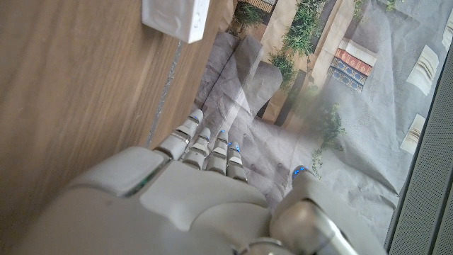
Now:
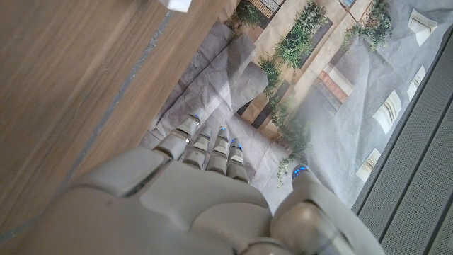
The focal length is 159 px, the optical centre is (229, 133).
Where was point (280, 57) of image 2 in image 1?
[290, 48]
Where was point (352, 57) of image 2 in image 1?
[368, 24]
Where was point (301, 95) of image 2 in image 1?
[320, 81]
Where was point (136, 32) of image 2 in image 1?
[157, 72]
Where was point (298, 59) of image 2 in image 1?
[309, 44]
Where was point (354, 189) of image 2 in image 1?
[403, 164]
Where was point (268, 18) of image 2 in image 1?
[269, 12]
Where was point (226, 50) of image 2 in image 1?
[234, 57]
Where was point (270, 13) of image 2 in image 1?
[269, 7]
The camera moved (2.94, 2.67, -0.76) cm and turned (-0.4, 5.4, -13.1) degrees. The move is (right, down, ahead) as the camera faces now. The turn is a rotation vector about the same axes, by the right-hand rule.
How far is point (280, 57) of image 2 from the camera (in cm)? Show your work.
Match in image 1: (290, 48)
Lens distortion: small, but non-square pixels can throw off triangulation
Estimated depth: about 56.7 cm
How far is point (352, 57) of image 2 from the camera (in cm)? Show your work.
Match in image 1: (368, 24)
Lens distortion: small, but non-square pixels can throw off triangulation
Estimated depth: about 60.8 cm
